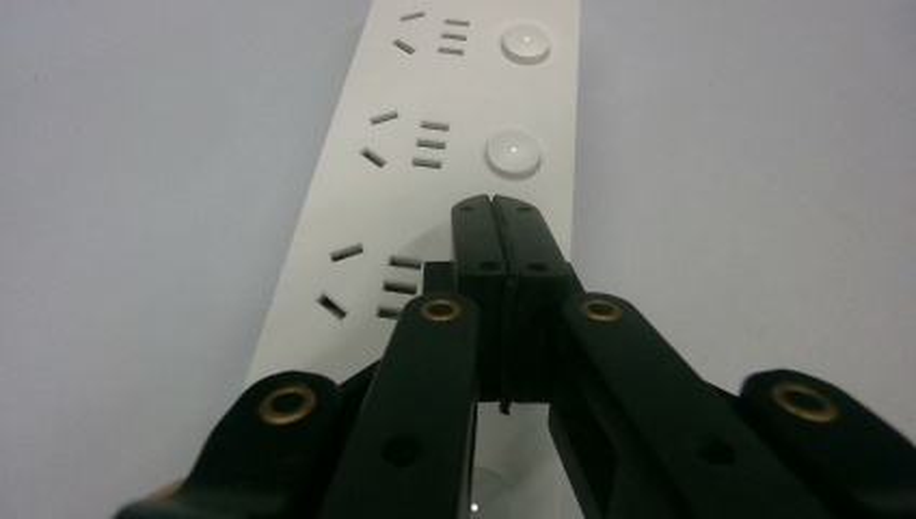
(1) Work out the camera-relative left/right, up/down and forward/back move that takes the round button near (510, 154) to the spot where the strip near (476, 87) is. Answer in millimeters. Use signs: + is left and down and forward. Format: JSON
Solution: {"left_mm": 9, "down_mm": -23, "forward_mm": 12}
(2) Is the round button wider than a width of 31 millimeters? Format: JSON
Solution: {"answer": false}
